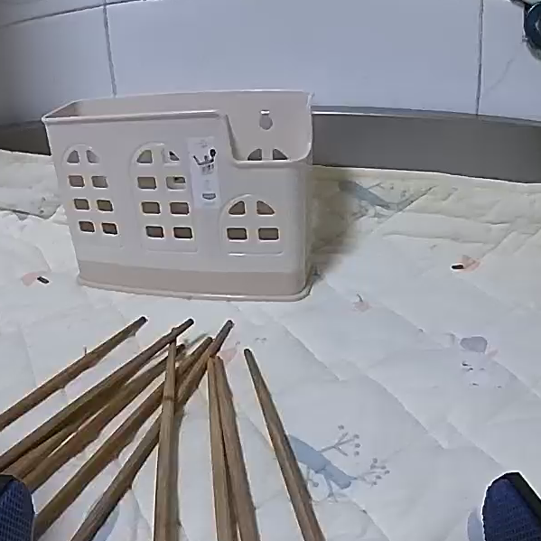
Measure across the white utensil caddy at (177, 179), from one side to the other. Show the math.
Actual span ≈ 15.5 cm
Opposite edges: (177, 94), (177, 294)
Span in the image = 294 - 94 = 200 px
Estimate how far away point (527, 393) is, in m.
0.31
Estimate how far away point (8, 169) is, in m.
0.49
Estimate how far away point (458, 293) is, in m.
0.40
